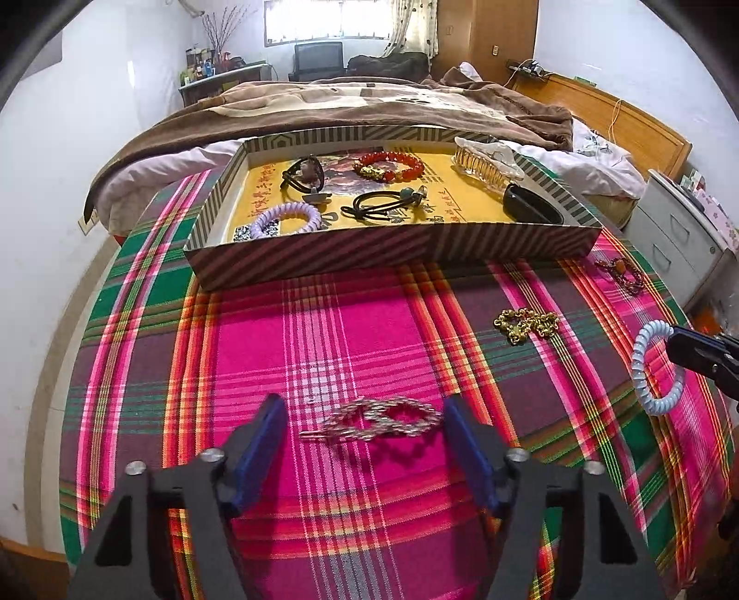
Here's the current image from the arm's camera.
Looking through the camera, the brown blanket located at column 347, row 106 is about 69.1 centimeters away.
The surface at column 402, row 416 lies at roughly 12.3 centimeters from the camera.
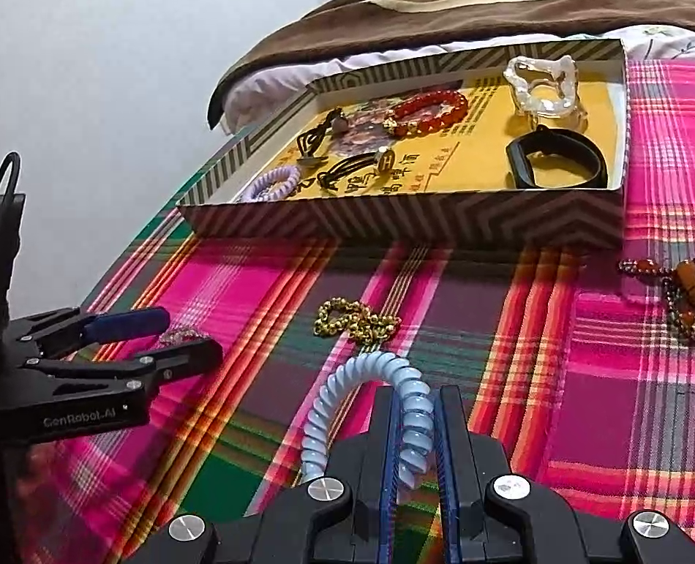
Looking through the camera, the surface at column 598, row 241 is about 18.6 centimeters away.
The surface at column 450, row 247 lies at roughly 23.4 centimeters from the camera.
